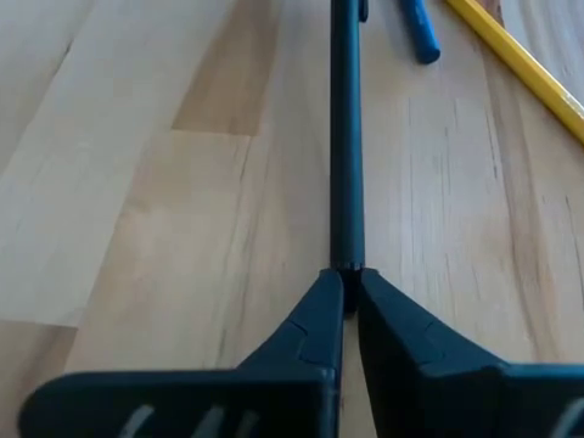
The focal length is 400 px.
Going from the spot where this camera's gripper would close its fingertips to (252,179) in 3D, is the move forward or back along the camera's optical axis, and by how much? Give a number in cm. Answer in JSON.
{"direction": "forward", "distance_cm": 2.0}

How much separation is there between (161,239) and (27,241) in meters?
0.040

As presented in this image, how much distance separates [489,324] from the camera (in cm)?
10.4

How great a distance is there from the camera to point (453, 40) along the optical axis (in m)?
0.152

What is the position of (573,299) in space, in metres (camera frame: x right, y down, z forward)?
(0.080, 0.023, 0.106)

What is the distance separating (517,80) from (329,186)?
0.085 m

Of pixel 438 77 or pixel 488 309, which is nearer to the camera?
pixel 488 309

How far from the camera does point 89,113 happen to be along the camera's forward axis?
14.3cm

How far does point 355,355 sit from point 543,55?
136mm

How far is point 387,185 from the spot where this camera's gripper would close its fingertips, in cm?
3.7

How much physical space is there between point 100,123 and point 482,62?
5.60 inches

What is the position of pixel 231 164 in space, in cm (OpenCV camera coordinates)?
(-1.9, -1.8, 13.1)

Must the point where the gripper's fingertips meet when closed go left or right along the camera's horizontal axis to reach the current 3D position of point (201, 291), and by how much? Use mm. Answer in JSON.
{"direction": "left", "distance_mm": 43}

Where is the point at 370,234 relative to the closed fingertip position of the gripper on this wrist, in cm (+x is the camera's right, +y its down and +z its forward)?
(0.7, -1.4, 1.0)

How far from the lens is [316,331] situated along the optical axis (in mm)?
70

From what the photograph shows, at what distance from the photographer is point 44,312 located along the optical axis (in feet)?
0.368

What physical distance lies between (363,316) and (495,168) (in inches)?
2.93

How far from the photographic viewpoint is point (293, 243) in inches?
4.63

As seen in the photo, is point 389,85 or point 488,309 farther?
point 389,85

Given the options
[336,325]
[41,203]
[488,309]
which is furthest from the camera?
[41,203]

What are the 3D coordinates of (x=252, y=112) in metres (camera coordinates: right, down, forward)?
(-0.014, -0.037, 0.140)

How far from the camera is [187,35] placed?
0.521 ft

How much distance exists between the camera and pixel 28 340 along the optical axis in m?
0.109

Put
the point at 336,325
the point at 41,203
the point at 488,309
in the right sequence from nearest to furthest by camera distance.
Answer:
the point at 336,325, the point at 488,309, the point at 41,203

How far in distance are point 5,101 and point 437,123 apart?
0.154 metres

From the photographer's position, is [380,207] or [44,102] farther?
[44,102]

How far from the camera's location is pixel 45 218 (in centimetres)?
12.5
